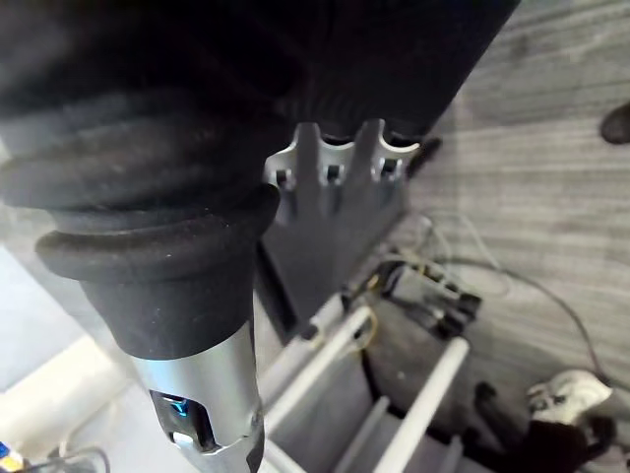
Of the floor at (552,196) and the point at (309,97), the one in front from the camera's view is the point at (309,97).
